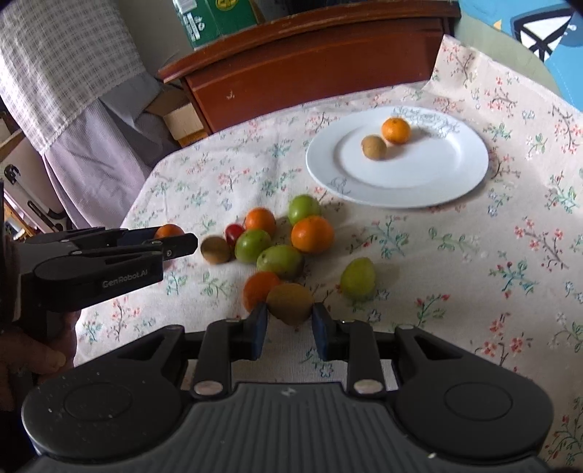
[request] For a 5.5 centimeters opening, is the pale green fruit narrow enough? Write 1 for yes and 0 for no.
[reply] 1
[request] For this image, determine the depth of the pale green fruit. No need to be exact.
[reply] Around 17 centimeters
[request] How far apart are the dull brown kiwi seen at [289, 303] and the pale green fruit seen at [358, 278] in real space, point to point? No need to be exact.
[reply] Around 6 centimeters
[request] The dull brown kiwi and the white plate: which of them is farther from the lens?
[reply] The white plate
